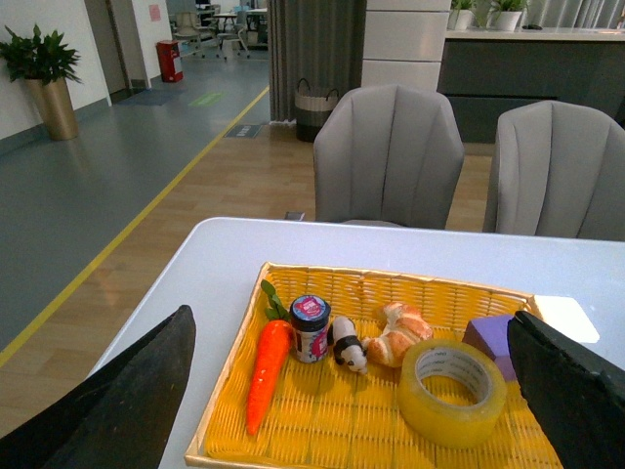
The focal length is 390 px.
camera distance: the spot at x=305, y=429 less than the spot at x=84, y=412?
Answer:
no
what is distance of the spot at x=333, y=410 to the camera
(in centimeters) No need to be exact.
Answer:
approx. 45 cm
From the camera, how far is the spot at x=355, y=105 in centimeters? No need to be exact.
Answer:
approx. 105 cm
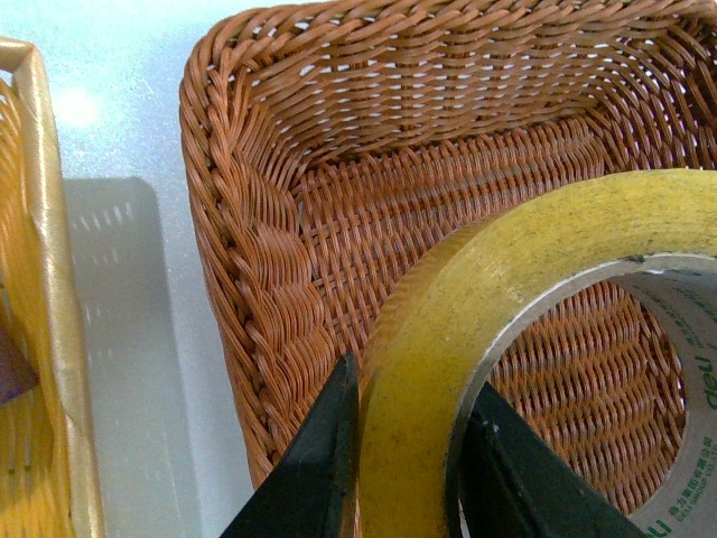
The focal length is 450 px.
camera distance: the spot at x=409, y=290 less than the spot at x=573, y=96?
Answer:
yes
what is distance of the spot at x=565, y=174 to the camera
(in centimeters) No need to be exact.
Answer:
approx. 24 cm
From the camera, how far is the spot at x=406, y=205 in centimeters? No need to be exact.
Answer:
approx. 22 cm
